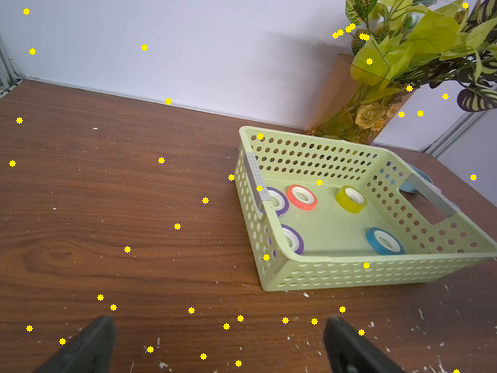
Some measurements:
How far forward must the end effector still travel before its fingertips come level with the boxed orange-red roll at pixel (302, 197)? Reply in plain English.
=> Something like 10.6 inches.
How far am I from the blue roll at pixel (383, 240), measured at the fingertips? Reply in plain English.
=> Around 14.3 inches, I'd say.
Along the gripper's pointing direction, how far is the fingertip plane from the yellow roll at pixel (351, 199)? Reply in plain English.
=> 10.4 inches forward.
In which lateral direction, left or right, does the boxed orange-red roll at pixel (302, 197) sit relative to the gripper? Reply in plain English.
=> I'd say right.
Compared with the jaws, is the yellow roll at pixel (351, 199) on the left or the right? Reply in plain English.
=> Right, no doubt.
